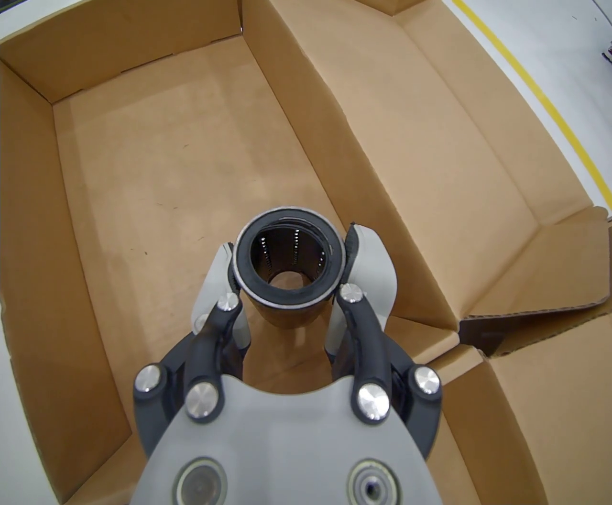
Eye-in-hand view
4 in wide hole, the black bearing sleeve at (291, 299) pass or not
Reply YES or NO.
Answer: YES.
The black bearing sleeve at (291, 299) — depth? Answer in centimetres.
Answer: About 9.8 cm.
